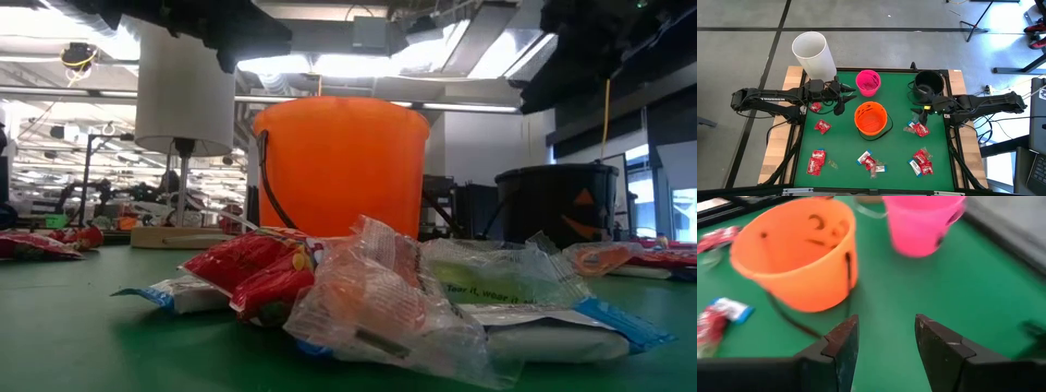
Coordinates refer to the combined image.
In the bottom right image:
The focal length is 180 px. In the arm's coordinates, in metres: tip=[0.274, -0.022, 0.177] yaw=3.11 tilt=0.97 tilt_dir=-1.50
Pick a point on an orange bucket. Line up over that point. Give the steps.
Orange bucket: pixel (798, 261)
Spot straight below the gripper: (897, 375)
Offset right in the image ≈ -0.189 m
Offset up in the image ≈ 0.219 m
Image right, in the arm's axes = (cos(yaw), sin(yaw)) = (cos(3.11), sin(3.11)) = (-1.000, 0.032)
Image up, in the arm's axes = (-sin(yaw), cos(yaw)) = (-0.032, -1.000)
Move = offset right × image right + offset up × image up = -0.189 × (-1.000, 0.032) + 0.219 × (-0.032, -1.000) = (0.182, -0.225) m
Goal = tip + move = (0.274, -0.022) + (0.182, -0.225) = (0.456, -0.247) m
Distance to move = √(0.182² + (-0.225)²) = 0.289 m
Lined up to begin with (within 0.02 m)? 0.289 ≥ 0.02, so no
